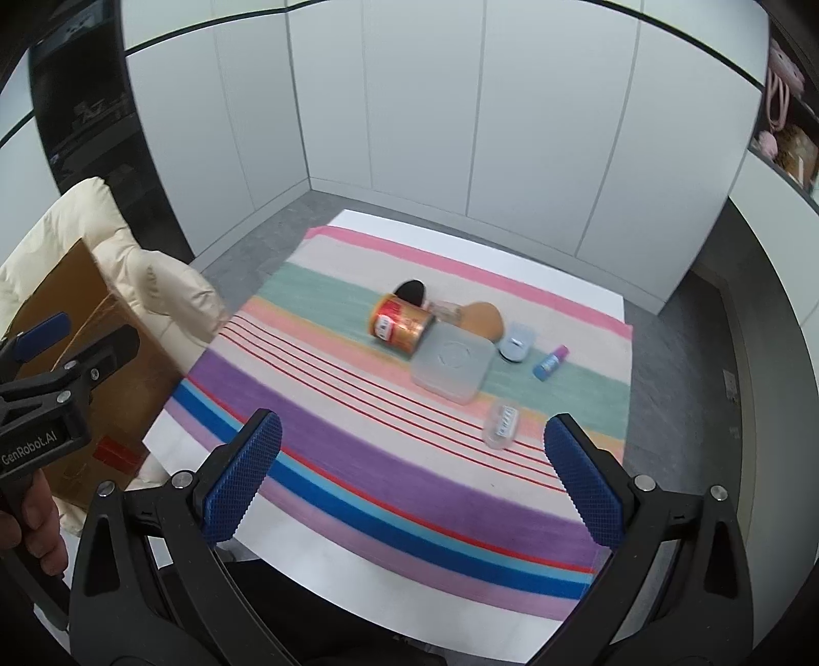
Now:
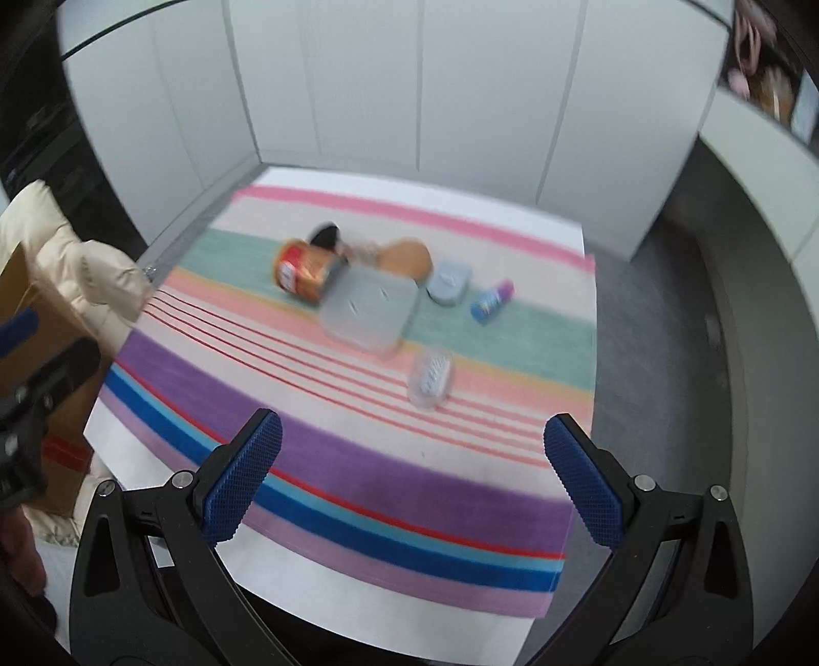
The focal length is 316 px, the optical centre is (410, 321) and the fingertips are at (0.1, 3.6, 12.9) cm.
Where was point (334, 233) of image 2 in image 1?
[422, 292]
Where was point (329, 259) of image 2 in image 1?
[425, 318]
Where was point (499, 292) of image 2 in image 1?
[557, 355]
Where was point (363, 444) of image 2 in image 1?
[443, 475]
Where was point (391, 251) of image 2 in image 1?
[470, 313]
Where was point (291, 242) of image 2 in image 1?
[387, 297]
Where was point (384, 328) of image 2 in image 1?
[466, 380]
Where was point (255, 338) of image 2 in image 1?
[344, 377]
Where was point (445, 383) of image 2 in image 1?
[514, 429]
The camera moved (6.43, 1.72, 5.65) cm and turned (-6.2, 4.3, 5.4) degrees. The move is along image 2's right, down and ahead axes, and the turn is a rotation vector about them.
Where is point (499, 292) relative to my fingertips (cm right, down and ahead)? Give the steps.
Match in image 1: (557, 355)
Lens distortion: too large to triangulate
Depth by eye ≈ 31.5 cm
Right of the camera ≈ 9.2 cm
Down from the camera ≈ -3.0 cm
Offset = (right, down, depth) - fingertips = (9.2, -3.0, 31.5) - (0.1, 3.6, 12.9) = (9.1, -6.6, 18.6) cm
Would closing now pinch that exact spot? no
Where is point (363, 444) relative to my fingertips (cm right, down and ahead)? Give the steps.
Match in image 1: (443, 475)
Lens distortion: too large to triangulate
Depth by eye ≈ 24.8 cm
Right of the camera ≈ -4.0 cm
Down from the camera ≈ 10.3 cm
Offset = (right, down, depth) - fingertips = (-4.0, 10.3, 24.8) - (0.1, 3.6, 12.9) = (-4.1, 6.7, 11.9) cm
Would closing now pinch that exact spot? no
